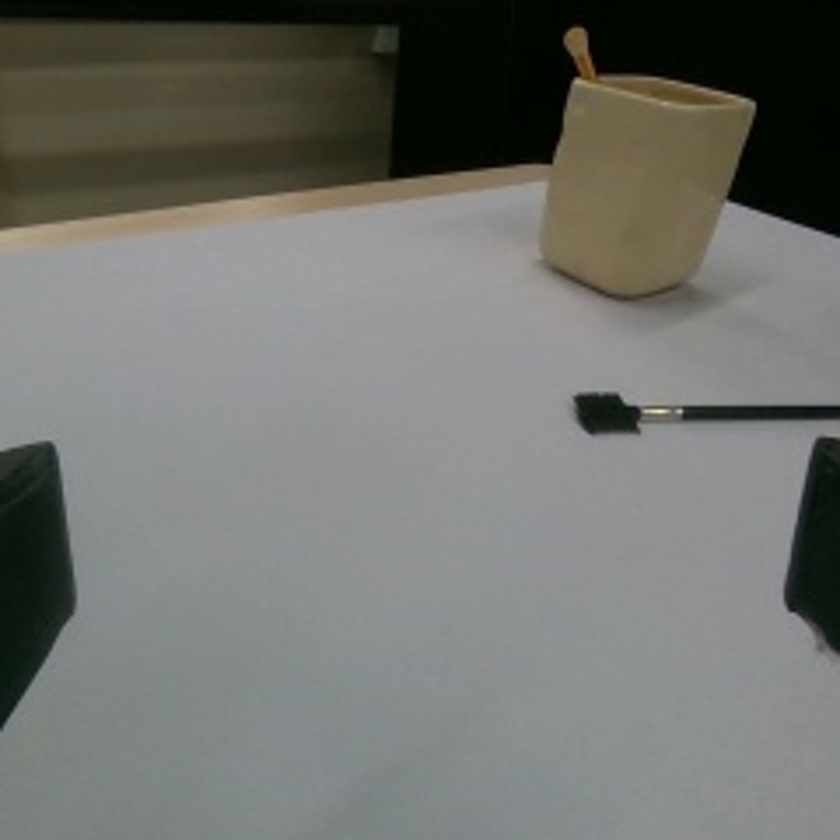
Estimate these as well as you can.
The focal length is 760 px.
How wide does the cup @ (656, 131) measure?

about 95mm

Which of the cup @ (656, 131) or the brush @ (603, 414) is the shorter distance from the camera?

the brush

